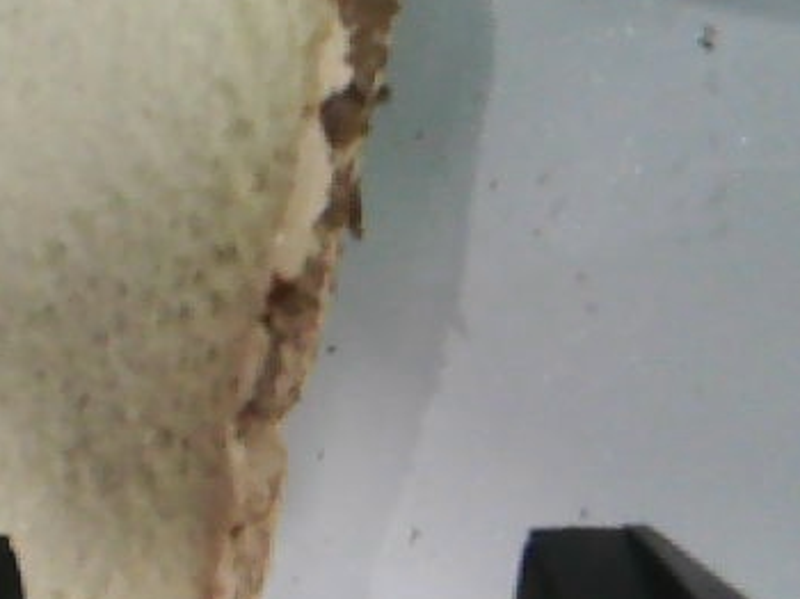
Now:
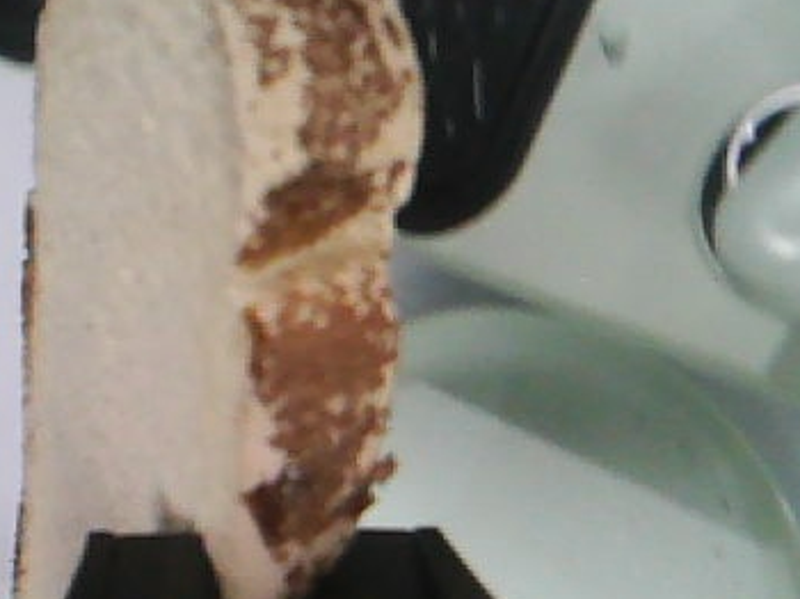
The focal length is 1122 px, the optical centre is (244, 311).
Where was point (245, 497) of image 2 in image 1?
moved
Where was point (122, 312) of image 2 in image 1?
moved
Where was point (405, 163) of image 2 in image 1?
moved
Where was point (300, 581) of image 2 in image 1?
moved
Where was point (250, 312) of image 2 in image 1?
moved
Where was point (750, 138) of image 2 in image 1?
out of view
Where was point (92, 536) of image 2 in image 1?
on the gripper
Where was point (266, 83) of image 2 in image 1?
moved
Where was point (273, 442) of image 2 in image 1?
moved
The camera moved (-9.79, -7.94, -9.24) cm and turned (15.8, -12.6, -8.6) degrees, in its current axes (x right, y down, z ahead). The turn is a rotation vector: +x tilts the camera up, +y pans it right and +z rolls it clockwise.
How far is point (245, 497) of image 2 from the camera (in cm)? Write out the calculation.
Match in image 1: it moved, so can't triangulate
Estimated depth ≈ 9.5 cm
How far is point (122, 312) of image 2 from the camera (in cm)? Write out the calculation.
Match in image 1: it moved, so can't triangulate
Estimated depth ≈ 12.2 cm
